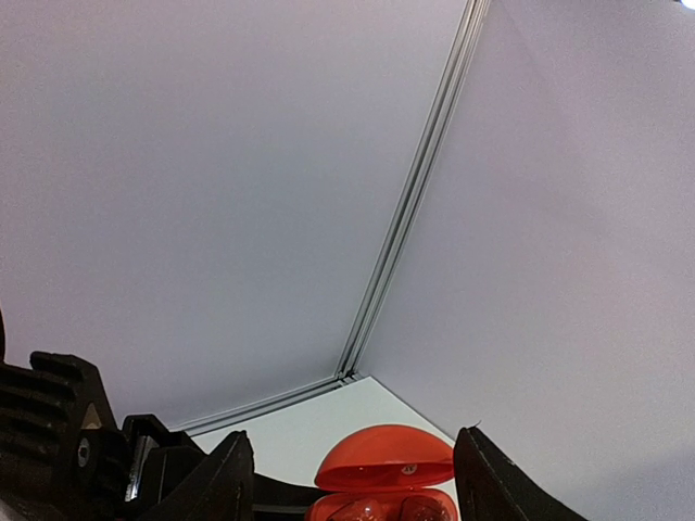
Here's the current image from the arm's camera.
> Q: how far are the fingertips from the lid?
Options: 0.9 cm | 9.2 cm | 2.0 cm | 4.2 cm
0.9 cm
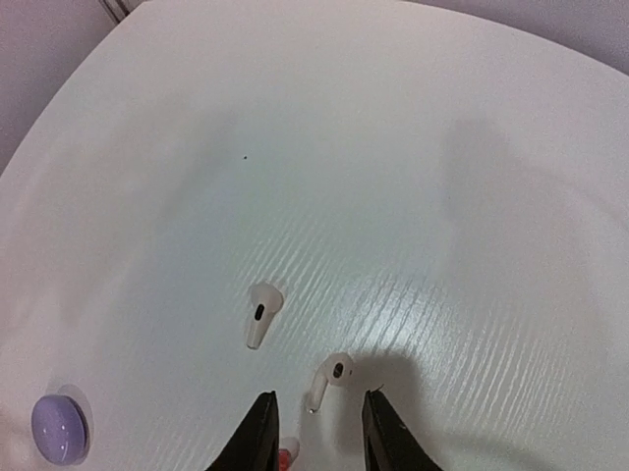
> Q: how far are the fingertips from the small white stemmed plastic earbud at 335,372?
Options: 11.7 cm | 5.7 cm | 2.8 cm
5.7 cm
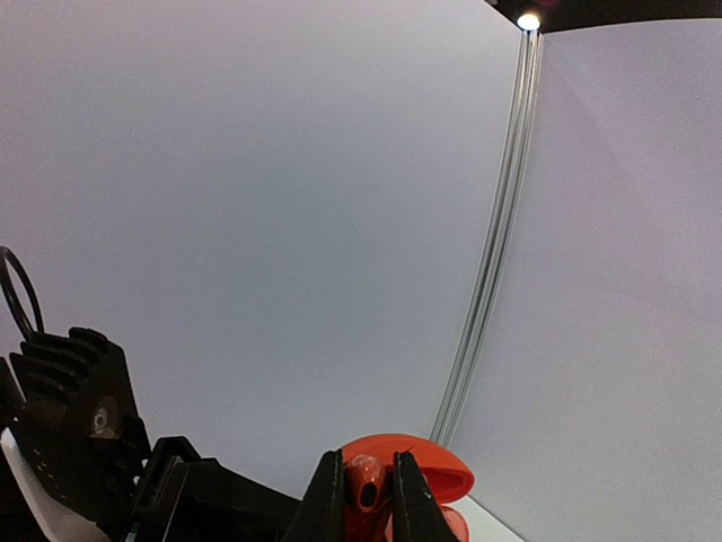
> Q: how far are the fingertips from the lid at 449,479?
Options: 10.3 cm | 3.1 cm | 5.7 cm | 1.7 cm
3.1 cm
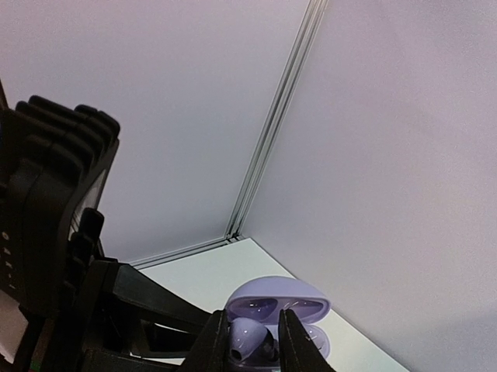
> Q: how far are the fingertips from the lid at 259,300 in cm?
1.3 cm
